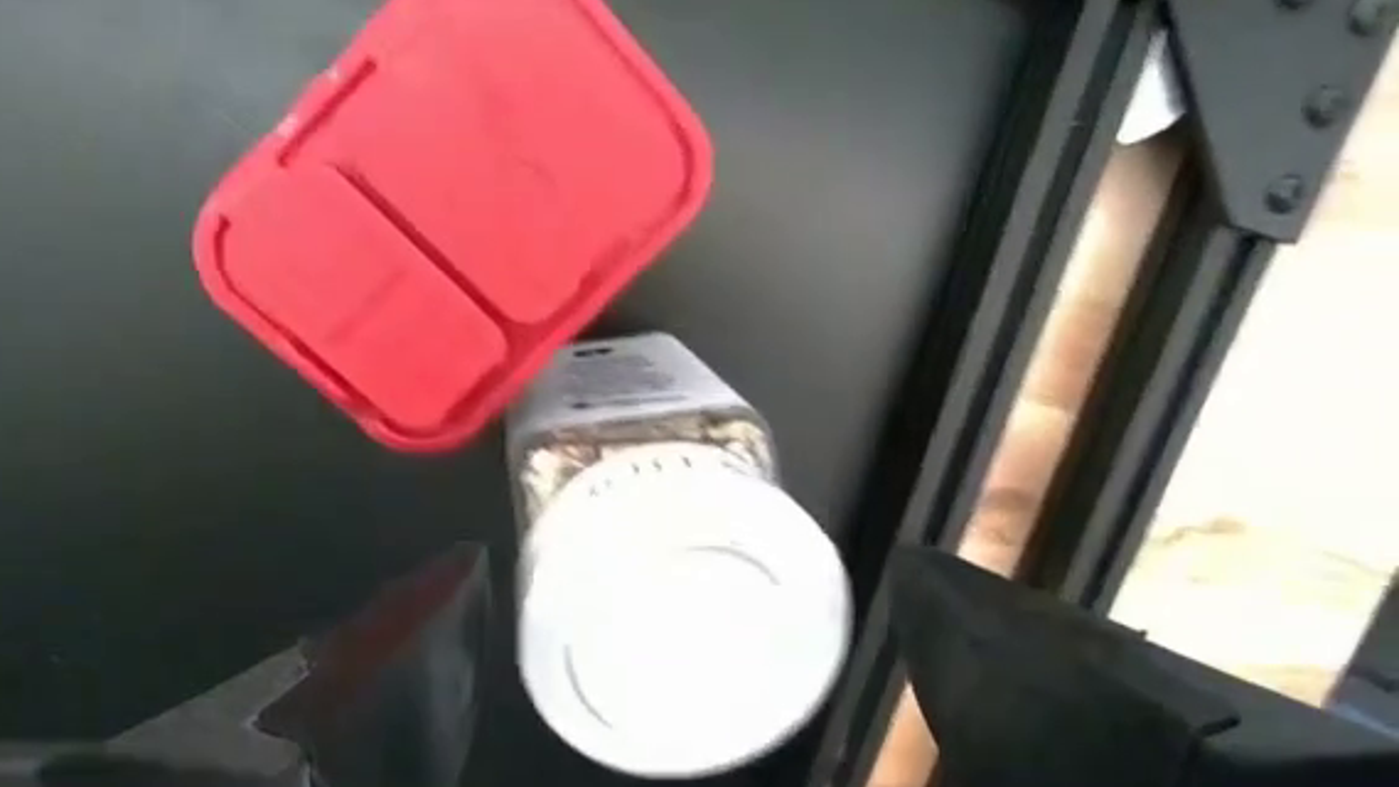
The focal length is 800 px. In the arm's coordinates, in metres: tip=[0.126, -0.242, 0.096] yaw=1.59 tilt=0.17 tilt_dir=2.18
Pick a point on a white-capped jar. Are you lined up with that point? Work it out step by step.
White-capped jar: at (682, 606)
Spot straight below the gripper: (700, 578)
Offset right in the image ≈ -0.005 m
Offset up in the image ≈ 0.000 m
Image right, in the arm's axes = (cos(yaw), sin(yaw)) = (cos(1.59), sin(1.59)) = (-0.019, 1.000)
Image up, in the arm's axes = (-sin(yaw), cos(yaw)) = (-1.000, -0.019)
Move = offset right × image right + offset up × image up = -0.005 × (-0.019, 1.000) + 0.000 × (-1.000, -0.019) = (0.000, -0.005) m
Goal = tip + move = (0.126, -0.242) + (0.000, -0.005) = (0.126, -0.247) m
Distance to move = √(0.000² + (-0.005)²) = 0.005 m
Lined up (within 0.02 m)? 0.005 < 0.02, so yes
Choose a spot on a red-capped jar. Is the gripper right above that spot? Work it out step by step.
Red-capped jar: at (456, 210)
Spot straight below the gripper: (700, 578)
Offset right in the image ≈ -0.032 m
Offset up in the image ≈ 0.049 m
Image right, in the arm's axes = (cos(yaw), sin(yaw)) = (cos(1.59), sin(1.59)) = (-0.019, 1.000)
Image up, in the arm's axes = (-sin(yaw), cos(yaw)) = (-1.000, -0.019)
Move = offset right × image right + offset up × image up = -0.032 × (-0.019, 1.000) + 0.049 × (-1.000, -0.019) = (-0.048, -0.033) m
Goal = tip + move = (0.126, -0.242) + (-0.048, -0.033) = (0.078, -0.275) m
Distance to move = √((-0.048)² + (-0.033)²) = 0.058 m
Lined up (within 0.02 m)? 0.058 ≥ 0.02, so no
